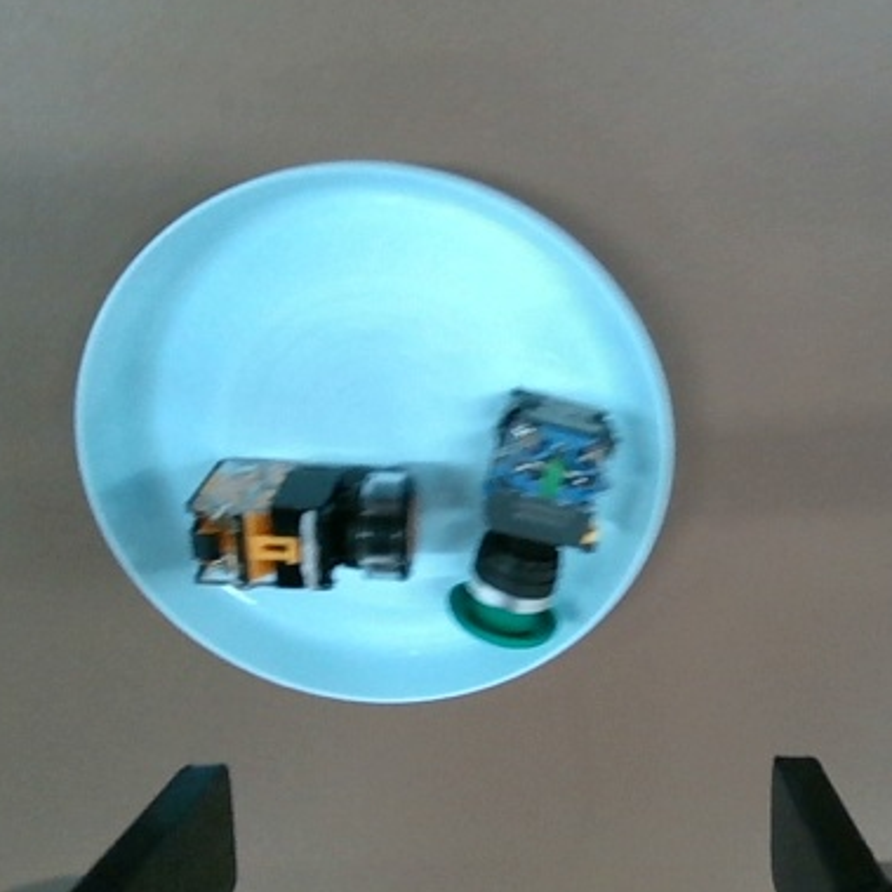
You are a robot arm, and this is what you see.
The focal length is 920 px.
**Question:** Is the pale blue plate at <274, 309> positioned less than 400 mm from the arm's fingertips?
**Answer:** Yes.

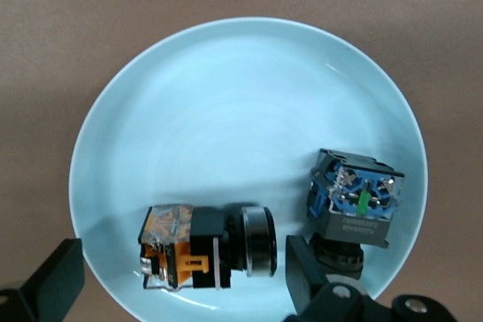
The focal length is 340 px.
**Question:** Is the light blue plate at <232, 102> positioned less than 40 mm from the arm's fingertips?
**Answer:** No.

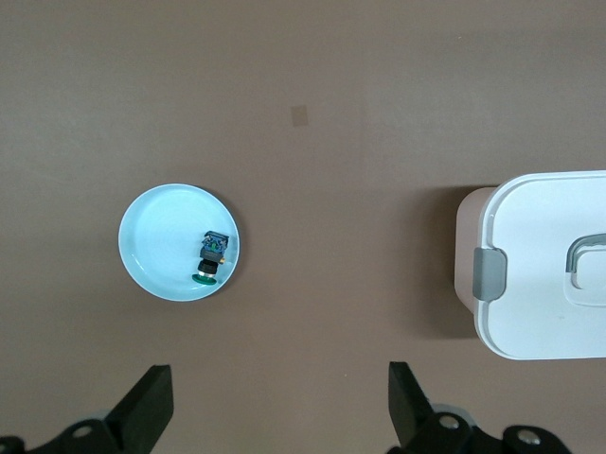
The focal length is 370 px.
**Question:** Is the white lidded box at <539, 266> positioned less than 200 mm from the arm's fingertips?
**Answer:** No.

